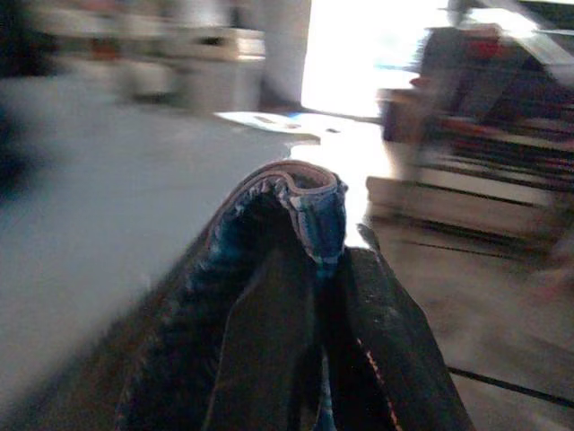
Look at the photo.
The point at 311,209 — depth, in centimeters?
Approximately 6.7 cm.
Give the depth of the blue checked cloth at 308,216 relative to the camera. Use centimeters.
Close to 6.8 cm.
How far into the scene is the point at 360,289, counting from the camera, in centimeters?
Around 6.4 cm.
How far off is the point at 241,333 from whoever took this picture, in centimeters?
The camera is 6.1 cm from the point at 241,333.
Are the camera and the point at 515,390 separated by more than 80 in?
no
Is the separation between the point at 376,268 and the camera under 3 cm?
no
